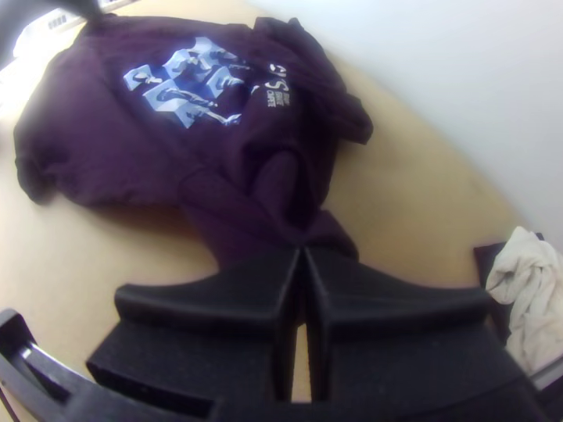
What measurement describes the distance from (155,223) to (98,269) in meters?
0.082

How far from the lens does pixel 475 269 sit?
0.932 feet

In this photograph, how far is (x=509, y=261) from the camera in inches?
9.05

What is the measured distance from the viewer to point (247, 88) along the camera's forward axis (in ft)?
1.062

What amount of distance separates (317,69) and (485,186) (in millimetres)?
340

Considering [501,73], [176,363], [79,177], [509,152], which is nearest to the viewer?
[176,363]

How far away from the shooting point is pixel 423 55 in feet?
1.312

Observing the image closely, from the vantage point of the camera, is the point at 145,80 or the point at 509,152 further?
the point at 509,152

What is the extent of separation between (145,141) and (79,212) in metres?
0.111

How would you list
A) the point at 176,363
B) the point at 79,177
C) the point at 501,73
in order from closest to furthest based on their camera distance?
the point at 176,363 < the point at 79,177 < the point at 501,73

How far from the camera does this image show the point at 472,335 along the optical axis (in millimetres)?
36

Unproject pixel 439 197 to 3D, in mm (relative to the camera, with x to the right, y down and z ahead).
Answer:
(220, -14, 329)

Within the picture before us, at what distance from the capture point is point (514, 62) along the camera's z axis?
0.272m

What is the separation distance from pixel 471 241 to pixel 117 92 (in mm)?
520

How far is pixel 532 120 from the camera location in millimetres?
303

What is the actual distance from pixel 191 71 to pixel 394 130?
321 mm

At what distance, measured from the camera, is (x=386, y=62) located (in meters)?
0.471

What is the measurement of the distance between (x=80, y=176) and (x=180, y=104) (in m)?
0.151

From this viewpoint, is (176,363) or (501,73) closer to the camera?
(176,363)

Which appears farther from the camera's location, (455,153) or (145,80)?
(455,153)

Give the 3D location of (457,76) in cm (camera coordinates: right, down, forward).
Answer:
(32.7, -24.5, 37.7)

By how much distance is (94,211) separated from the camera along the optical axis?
0.774ft

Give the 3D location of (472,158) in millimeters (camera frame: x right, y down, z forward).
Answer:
(395, -100, 446)
